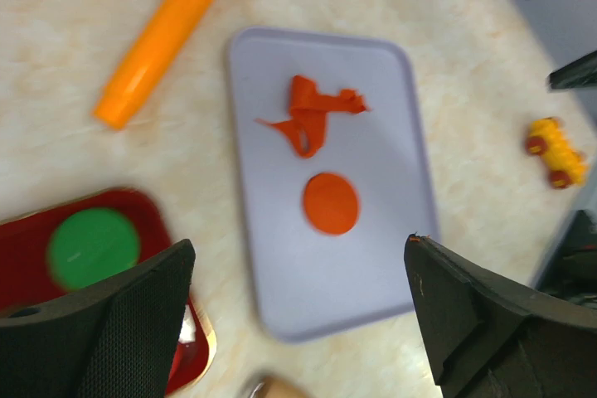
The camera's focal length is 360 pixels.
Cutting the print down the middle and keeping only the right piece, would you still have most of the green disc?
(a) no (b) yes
a
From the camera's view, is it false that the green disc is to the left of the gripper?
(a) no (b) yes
a
